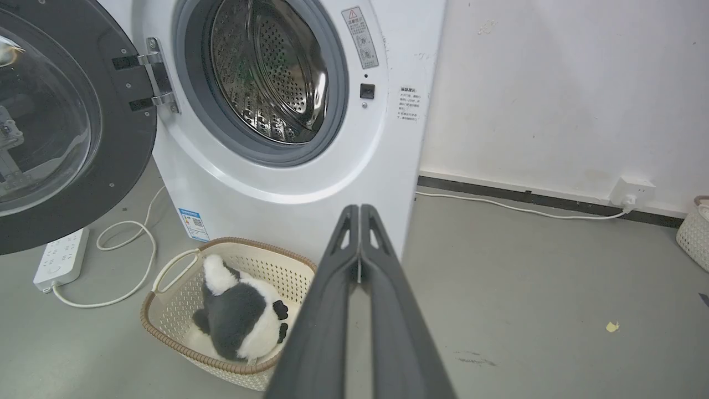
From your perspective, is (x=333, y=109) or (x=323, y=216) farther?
(x=323, y=216)

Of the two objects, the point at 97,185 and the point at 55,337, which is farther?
the point at 55,337

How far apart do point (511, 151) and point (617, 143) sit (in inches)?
11.69

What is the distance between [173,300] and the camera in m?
0.532

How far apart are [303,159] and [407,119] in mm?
220

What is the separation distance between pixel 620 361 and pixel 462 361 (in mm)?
337

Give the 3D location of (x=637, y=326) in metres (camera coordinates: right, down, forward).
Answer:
(0.662, 0.305, 0.597)

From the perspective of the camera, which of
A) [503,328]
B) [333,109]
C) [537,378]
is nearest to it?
[333,109]

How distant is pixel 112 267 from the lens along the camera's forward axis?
28.47 inches

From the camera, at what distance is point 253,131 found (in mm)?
614

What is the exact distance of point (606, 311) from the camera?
633 mm

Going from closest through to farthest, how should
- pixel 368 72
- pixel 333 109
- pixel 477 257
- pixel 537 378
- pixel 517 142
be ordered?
pixel 368 72 → pixel 333 109 → pixel 537 378 → pixel 477 257 → pixel 517 142

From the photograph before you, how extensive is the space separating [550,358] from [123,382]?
85.8 cm

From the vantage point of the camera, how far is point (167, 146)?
1.944 ft

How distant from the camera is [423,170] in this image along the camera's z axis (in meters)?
1.038

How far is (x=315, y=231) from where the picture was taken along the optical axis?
1.970 ft

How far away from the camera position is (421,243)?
83.1 cm

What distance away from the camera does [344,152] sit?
0.489m

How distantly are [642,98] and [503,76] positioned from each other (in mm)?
384

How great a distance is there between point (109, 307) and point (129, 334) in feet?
0.371

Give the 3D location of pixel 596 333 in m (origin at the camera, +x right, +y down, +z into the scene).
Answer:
(0.550, 0.312, 0.589)

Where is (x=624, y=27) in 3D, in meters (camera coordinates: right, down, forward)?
(0.688, -0.429, 0.648)

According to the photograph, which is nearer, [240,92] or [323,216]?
[323,216]
